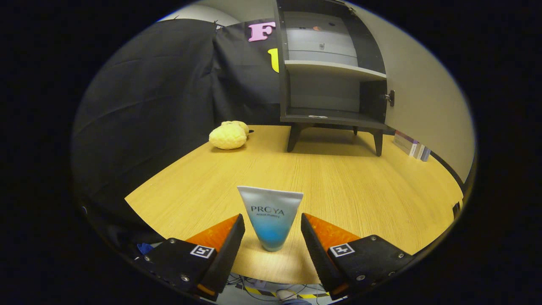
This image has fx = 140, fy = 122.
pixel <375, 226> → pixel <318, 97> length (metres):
0.590
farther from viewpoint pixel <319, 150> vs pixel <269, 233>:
pixel <319, 150>
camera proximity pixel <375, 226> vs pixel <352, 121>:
pixel <375, 226>
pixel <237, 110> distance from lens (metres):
0.873
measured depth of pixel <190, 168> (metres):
0.360
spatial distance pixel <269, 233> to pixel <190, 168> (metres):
0.345
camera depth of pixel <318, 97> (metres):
0.545
